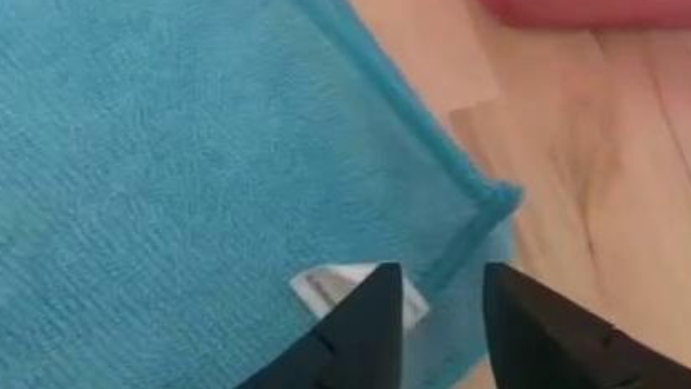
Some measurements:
Q1. Point (x=19, y=74) is less than 55 mm from camera, true?
A1. no

Q2. Which would the camera see as farther away: point (x=177, y=154) or point (x=359, y=363)? Tell me briefly.
A2. That's point (x=177, y=154).

Q3. Is point (x=529, y=55) located more distant from the camera compared to point (x=406, y=298)?
A3. yes

